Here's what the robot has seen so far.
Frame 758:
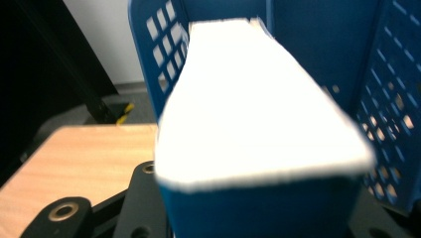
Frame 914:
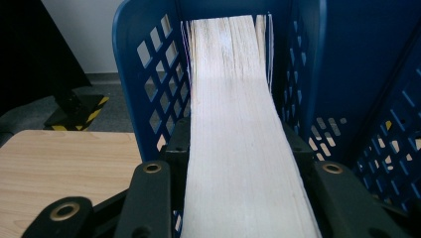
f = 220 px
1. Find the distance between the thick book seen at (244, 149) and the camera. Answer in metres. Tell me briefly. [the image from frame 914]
Looks like 0.079 m.
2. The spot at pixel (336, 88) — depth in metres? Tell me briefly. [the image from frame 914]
Looks like 0.183 m.
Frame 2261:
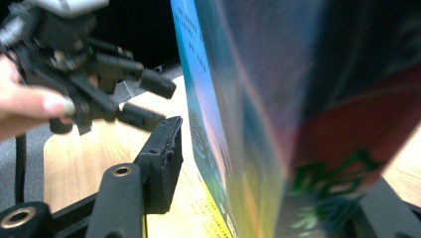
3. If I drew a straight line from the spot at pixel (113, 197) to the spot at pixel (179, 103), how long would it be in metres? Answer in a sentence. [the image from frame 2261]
I'd say 0.352 m.
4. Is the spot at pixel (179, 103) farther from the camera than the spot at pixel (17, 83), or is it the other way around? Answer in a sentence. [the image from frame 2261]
It's the spot at pixel (179, 103).
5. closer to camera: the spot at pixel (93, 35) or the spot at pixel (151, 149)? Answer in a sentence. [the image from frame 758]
Pretty sure it's the spot at pixel (151, 149).
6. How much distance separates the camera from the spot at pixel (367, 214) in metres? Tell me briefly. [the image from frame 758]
Roughly 0.061 m from the viewpoint.
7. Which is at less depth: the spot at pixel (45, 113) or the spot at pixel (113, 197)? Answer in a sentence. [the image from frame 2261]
The spot at pixel (113, 197) is in front.
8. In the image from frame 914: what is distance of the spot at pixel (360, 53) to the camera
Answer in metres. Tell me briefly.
Roughly 0.159 m.
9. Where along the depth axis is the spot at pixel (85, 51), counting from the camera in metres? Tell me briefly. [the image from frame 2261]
0.208 m.
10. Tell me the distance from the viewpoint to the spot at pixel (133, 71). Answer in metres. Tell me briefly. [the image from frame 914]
0.107 m.
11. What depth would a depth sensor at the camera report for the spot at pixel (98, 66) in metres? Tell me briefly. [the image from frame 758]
Roughly 1.377 m.
